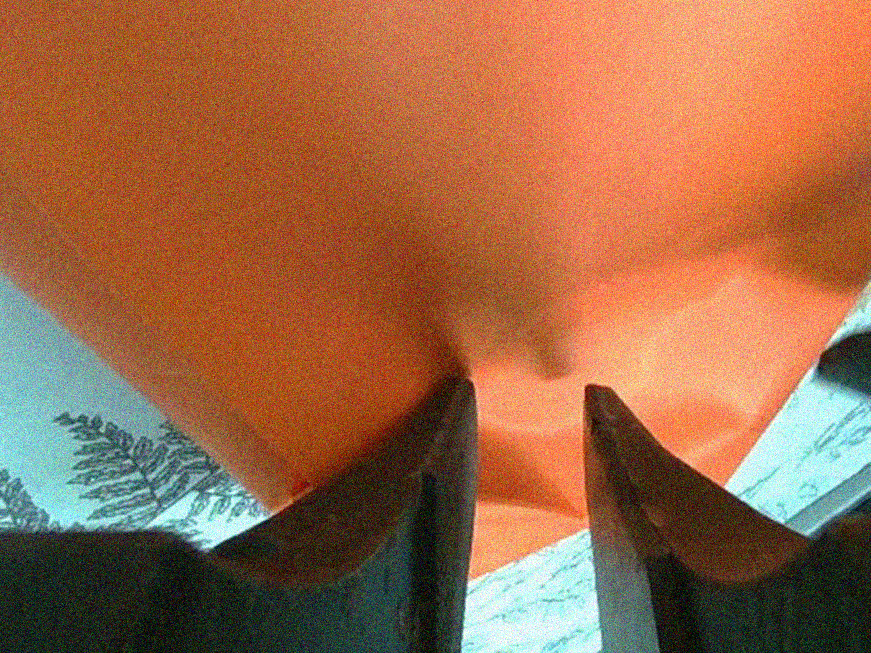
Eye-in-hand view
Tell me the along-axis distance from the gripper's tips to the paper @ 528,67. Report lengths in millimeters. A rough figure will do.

18

